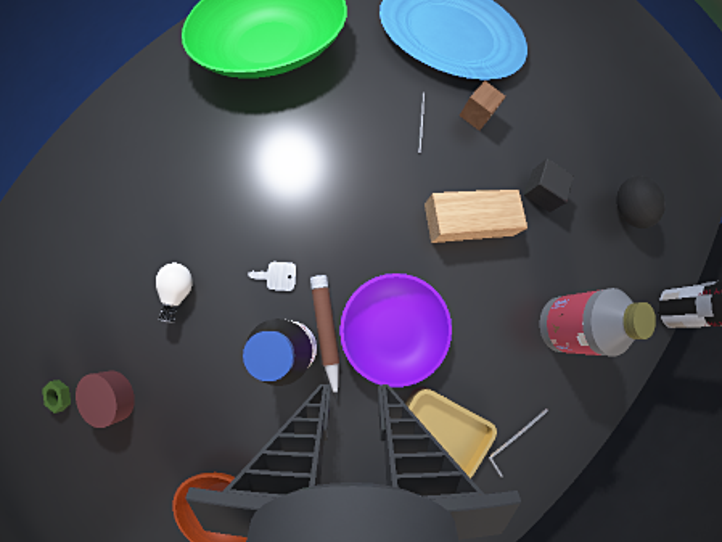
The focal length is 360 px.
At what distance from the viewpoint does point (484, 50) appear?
1.334 feet

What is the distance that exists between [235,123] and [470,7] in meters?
0.37

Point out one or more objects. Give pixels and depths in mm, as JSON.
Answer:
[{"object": "marker", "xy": [325, 328], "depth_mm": 323}, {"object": "tray", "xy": [454, 428], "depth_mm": 328}, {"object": "bowl", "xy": [396, 330], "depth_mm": 339}, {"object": "bottle", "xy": [277, 351], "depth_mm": 206}, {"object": "key", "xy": [278, 275], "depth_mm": 340}, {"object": "block", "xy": [475, 214], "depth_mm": 332}]

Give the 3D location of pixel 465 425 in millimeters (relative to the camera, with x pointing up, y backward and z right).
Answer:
(-152, -329, 106)

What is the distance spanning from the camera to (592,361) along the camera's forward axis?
1.161 ft

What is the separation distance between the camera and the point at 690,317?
313 millimetres

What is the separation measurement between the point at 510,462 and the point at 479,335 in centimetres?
14.5

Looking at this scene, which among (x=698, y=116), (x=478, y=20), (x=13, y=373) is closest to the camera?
(x=13, y=373)

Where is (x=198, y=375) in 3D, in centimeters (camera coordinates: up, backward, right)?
(-10.0, -32.1, -15.9)

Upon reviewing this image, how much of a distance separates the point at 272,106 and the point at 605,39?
576mm

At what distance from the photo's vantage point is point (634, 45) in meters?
0.46

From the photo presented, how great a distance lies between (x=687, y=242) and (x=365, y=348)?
1.675 feet

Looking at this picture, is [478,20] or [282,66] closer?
[282,66]

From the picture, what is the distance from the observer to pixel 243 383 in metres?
0.32

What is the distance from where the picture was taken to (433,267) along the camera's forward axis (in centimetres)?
35.6

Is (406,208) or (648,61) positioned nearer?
(406,208)

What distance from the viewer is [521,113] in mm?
398

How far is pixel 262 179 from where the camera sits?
35.8 centimetres
